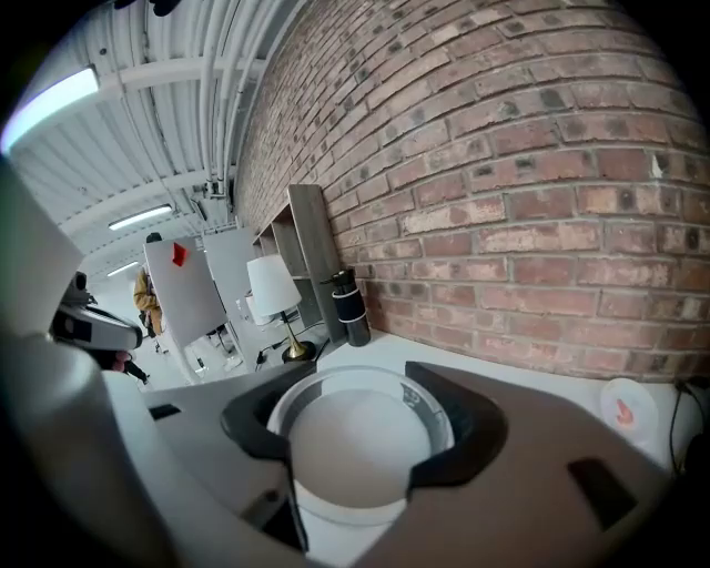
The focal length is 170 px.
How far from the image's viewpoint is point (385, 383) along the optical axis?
96 mm

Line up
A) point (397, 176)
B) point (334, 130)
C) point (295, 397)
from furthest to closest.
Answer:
point (334, 130), point (397, 176), point (295, 397)

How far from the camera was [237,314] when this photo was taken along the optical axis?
1.428 meters

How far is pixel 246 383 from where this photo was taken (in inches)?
2.69

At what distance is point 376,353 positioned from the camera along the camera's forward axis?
490 millimetres

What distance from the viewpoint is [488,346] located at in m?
0.320

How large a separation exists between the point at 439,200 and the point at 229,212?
4364 mm

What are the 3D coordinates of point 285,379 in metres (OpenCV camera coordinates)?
(-0.041, 0.056, 0.085)

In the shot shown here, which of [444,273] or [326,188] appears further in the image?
[326,188]

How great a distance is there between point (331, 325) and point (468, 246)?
52.0 centimetres

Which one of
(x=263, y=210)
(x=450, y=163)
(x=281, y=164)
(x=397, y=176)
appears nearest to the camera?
(x=450, y=163)

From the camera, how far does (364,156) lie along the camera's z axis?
0.403 m

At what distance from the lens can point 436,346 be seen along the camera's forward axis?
438 mm

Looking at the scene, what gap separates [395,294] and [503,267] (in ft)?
0.964

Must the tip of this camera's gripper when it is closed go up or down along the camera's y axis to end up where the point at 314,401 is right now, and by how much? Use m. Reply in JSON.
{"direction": "down", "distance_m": 0.021}

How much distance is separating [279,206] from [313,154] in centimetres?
53.4

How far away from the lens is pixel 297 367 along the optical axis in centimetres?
9.7

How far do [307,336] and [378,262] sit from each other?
1.558ft

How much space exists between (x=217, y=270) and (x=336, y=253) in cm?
137.8

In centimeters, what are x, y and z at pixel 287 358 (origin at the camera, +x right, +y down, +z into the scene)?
(-24.7, 27.3, 54.9)

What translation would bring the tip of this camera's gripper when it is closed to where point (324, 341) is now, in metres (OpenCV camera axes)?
(-0.125, 0.186, 0.555)

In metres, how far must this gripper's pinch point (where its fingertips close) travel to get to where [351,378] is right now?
0.012

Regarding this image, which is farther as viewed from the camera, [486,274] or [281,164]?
[281,164]

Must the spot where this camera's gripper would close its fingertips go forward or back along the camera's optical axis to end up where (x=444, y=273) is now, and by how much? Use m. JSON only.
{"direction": "forward", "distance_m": 0.254}

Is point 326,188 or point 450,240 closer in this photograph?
point 450,240

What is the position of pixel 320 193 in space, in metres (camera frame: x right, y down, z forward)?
(-0.139, -0.340, 0.585)

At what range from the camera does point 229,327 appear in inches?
53.86
